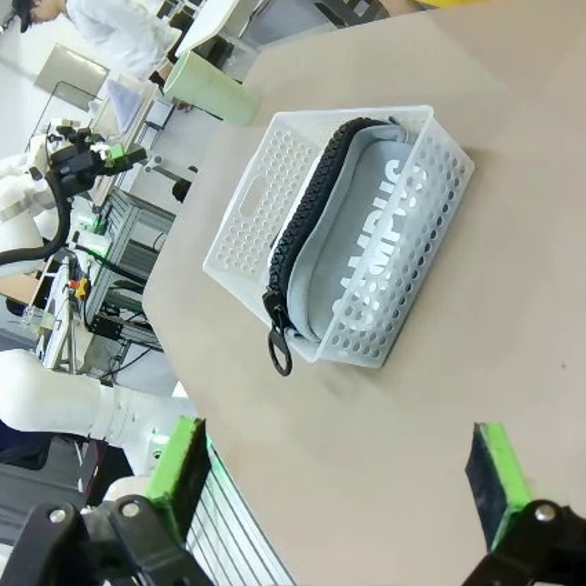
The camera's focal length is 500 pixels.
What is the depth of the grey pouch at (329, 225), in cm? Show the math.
Actual span ≈ 21.7 cm
Edges: (270, 353), (379, 121)
Span in pixels = √((379 - 270)² + (353 - 121)²) = 256 px
Depth = focal length · actual span / span in pixels = 500 · 21.7 / 256 = 42.4 cm
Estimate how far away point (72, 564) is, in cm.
8.3
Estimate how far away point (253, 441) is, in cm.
51.9
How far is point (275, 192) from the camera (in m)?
0.610
